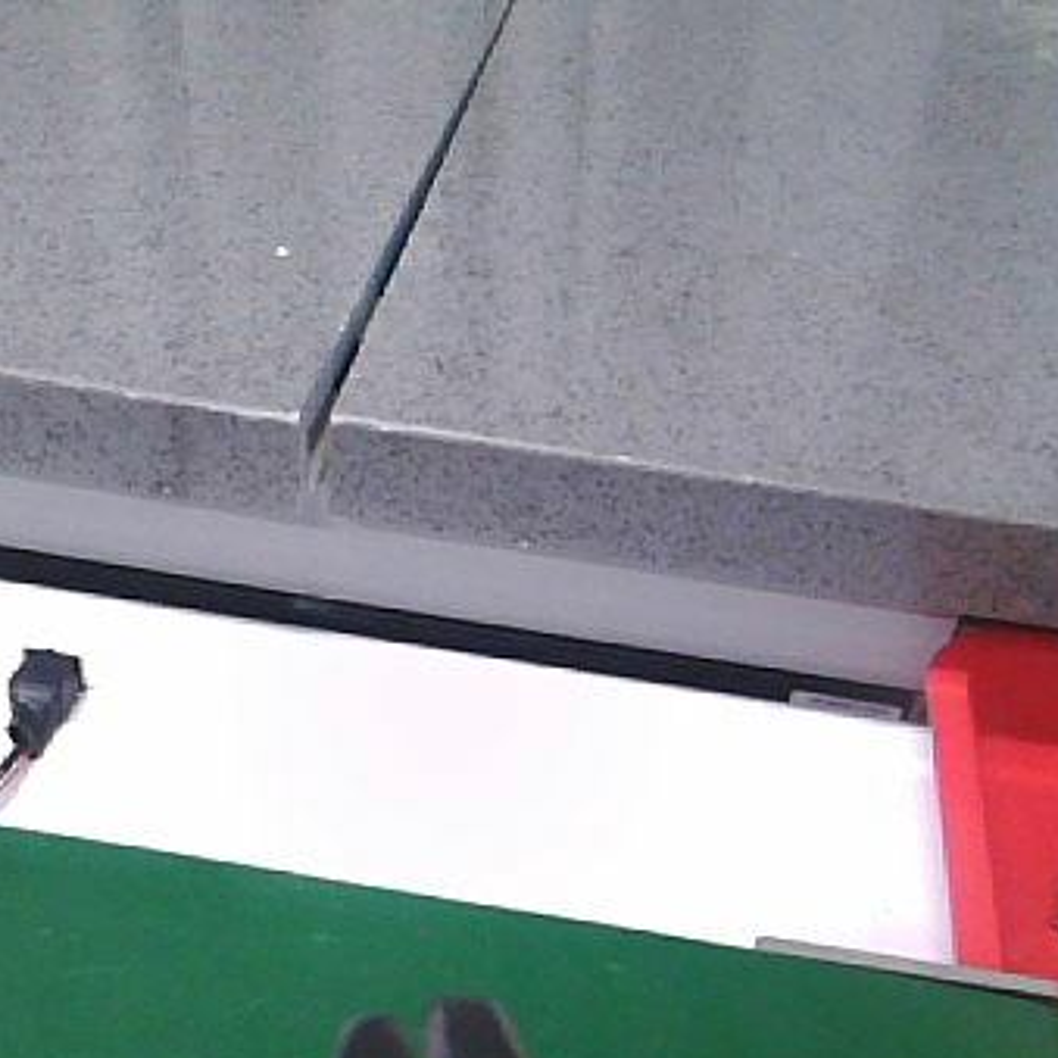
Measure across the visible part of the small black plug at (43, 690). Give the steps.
Physical size ≈ 3.4 cm
Edge pixels: (14, 742), (64, 656)
Apparent size = sqrt((64 - 14)^2 + (742 - 656)^2) = 99 px
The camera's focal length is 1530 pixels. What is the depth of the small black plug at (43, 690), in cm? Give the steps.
Depth = focal length * physical size / apparent size = 1530 * 3.4 / 99 = 52.5 cm
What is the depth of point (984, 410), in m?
0.516
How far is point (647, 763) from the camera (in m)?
0.520
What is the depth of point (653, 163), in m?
0.649
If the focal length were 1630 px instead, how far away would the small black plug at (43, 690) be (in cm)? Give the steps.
Depth = focal length * physical size / apparent size = 1630 * 3.4 / 99 = 56.0 cm
